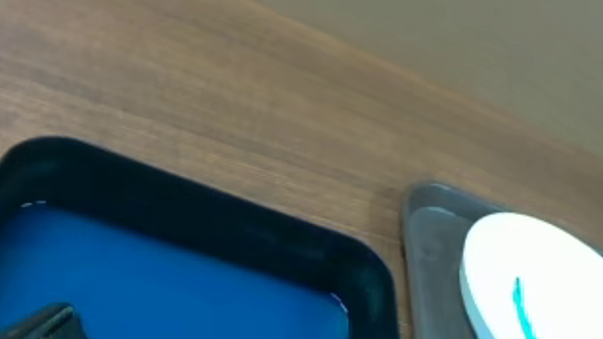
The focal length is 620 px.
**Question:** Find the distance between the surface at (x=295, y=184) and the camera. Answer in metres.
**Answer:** 0.417

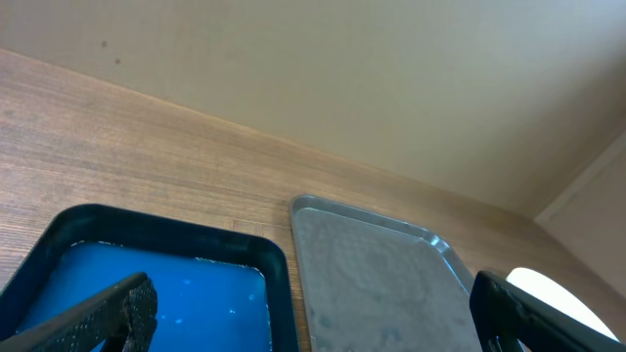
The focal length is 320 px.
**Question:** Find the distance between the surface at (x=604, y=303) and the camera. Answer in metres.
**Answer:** 0.662

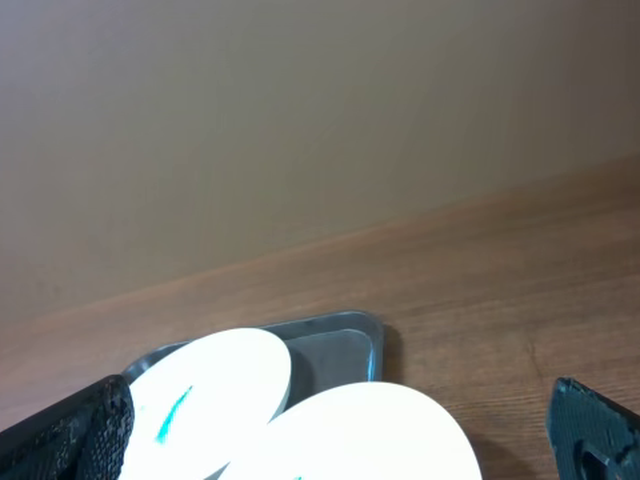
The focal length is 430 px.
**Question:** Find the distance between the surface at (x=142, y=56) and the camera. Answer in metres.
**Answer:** 0.556

